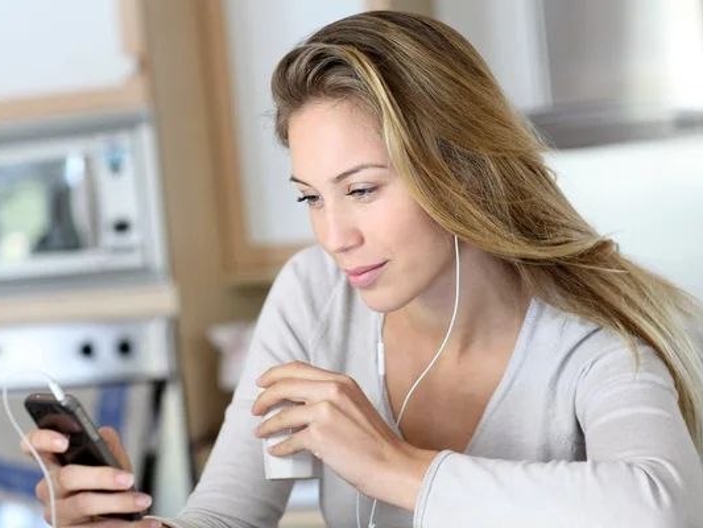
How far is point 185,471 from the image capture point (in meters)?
2.37

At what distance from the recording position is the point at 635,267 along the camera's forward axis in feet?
4.47

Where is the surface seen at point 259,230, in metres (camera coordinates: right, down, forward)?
(-0.23, -0.08, 2.64)

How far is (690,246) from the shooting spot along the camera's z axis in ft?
7.60

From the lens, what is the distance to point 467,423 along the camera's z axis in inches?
53.7

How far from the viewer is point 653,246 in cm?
233

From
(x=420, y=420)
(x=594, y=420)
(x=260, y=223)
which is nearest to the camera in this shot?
(x=594, y=420)

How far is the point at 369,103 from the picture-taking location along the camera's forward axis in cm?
121

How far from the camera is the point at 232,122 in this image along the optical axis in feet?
8.63

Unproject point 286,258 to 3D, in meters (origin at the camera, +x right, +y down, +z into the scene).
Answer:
(-0.16, -0.01, 2.63)

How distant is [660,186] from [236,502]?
1.38m

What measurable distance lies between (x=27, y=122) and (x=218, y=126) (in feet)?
1.50

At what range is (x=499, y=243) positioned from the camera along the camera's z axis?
1.27m

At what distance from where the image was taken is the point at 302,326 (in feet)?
4.75

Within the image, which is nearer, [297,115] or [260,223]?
[297,115]

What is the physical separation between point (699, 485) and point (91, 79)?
1796 millimetres

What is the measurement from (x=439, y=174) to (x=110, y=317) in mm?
1370

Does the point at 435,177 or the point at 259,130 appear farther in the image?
the point at 259,130

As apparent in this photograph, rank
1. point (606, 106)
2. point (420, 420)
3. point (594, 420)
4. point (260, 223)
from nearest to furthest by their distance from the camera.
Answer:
point (594, 420) → point (420, 420) → point (606, 106) → point (260, 223)

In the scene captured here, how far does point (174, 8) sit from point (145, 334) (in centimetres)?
78

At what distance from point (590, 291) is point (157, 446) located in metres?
1.32

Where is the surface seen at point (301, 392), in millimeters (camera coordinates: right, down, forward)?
(-53, 135, 1123)

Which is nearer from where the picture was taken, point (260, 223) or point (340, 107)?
point (340, 107)
